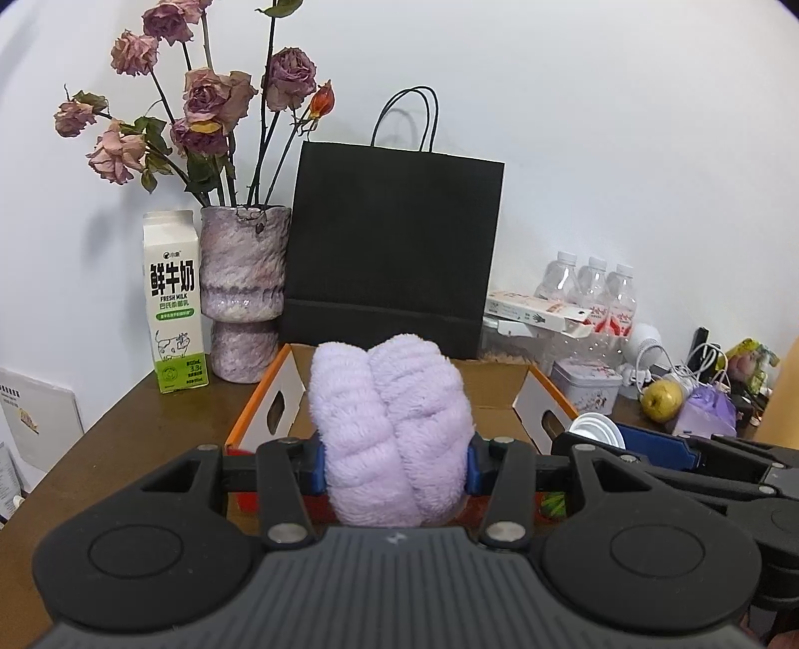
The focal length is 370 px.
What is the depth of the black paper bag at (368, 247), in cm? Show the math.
True size ≈ 24.7 cm
Edges: (289, 239), (490, 261)
Apparent size = sqrt((490 - 289)^2 + (261 - 239)^2) = 202 px
Depth = focal length * true size / apparent size = 370 * 24.7 / 202 = 45.2 cm
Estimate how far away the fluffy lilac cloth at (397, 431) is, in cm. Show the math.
True size ≈ 4.9 cm
Edges: (322, 440), (472, 423)
Apparent size = sqrt((472 - 322)^2 + (440 - 423)^2) = 151 px
Depth = focal length * true size / apparent size = 370 * 4.9 / 151 = 12.0 cm
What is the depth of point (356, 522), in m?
0.10
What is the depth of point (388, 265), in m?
0.45
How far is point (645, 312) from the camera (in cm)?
59.6
